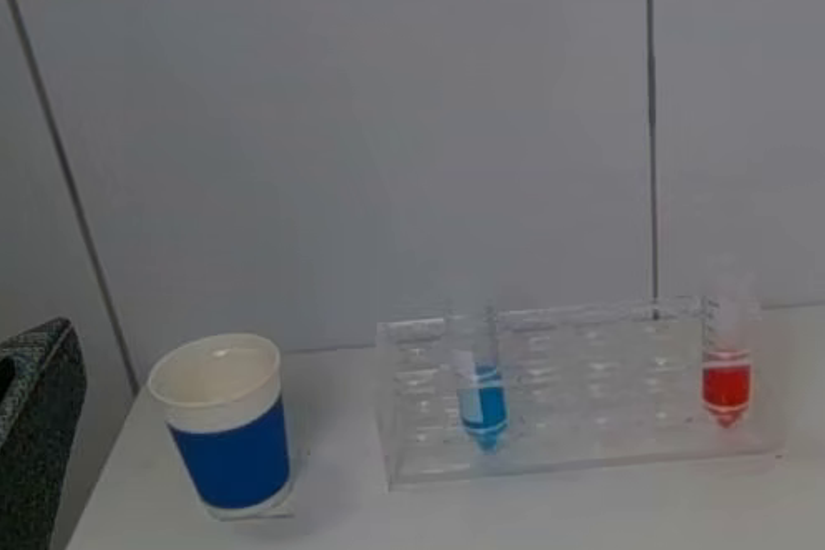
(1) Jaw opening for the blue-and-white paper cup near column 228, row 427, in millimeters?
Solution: 70 mm
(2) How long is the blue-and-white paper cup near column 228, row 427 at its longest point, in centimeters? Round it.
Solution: 11 cm
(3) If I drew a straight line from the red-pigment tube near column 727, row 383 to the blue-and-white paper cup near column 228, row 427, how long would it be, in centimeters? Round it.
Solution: 29 cm
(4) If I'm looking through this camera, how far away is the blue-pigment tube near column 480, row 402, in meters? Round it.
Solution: 0.66 m
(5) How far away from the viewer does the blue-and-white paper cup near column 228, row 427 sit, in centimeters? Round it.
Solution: 62 cm
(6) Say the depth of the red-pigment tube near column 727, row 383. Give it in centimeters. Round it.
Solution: 63 cm
